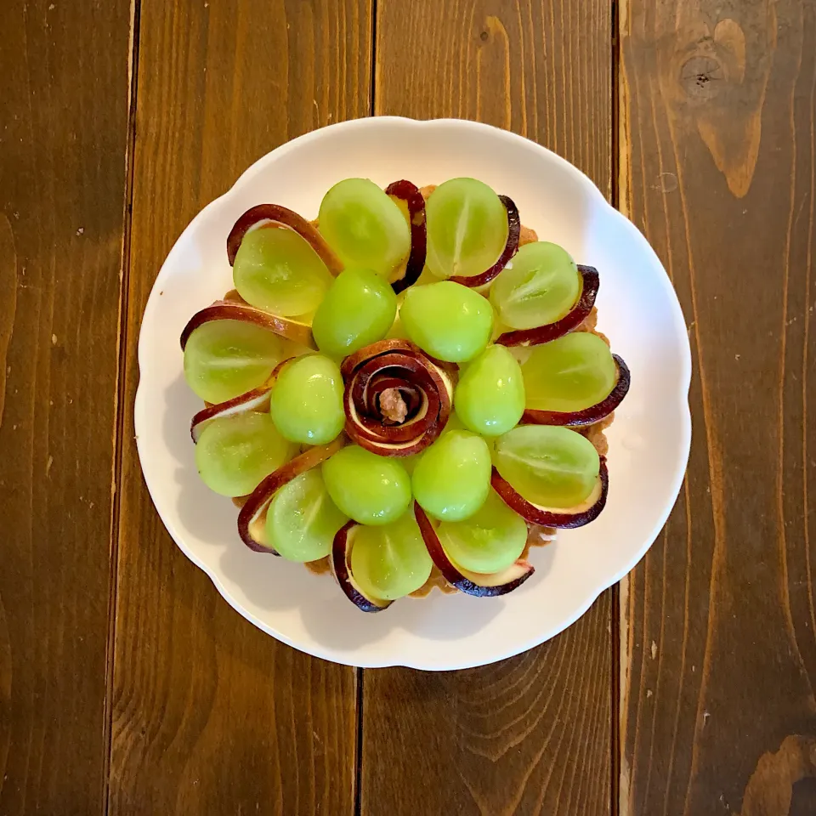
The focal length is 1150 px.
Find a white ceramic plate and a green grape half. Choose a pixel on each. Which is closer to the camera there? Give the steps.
White ceramic plate: pixel (632, 427), depth ≈ 35.4 cm
Green grape half: pixel (547, 464), depth ≈ 31.1 cm
Compare the depths: 31.1 < 35.4
Closer: green grape half
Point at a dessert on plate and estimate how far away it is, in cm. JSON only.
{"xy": [402, 389], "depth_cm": 30.6}
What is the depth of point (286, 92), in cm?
38.0
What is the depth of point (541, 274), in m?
0.31
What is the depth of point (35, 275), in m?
0.39
